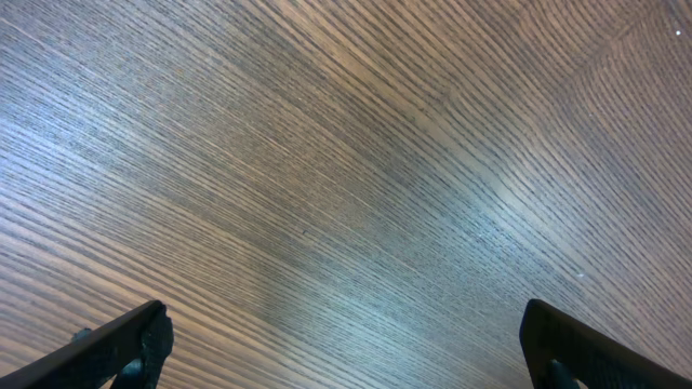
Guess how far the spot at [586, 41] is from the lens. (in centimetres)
13.5
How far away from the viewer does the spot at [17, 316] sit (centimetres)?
17.3
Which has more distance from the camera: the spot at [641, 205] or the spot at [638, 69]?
spot at [641, 205]
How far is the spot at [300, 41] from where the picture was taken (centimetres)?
12.7
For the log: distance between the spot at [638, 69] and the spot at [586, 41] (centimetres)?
2.8
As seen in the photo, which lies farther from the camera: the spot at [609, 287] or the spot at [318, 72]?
spot at [609, 287]
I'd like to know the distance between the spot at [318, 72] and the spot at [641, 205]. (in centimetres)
17.2
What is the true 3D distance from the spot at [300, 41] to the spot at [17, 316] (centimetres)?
19.3
